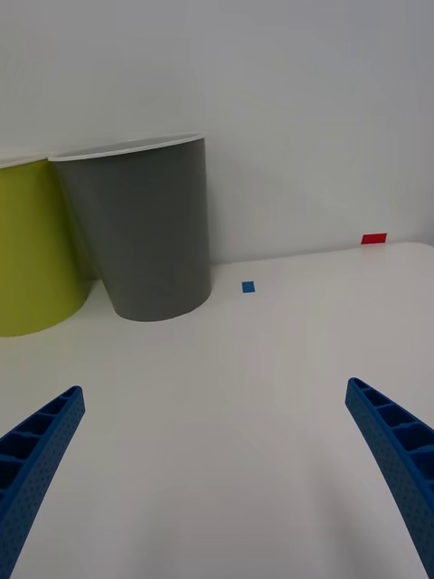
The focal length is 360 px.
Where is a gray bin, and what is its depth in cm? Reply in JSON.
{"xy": [145, 222], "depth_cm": 42.5}
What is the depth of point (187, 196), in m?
0.439
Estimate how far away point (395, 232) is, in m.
0.640
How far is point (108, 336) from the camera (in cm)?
47.9
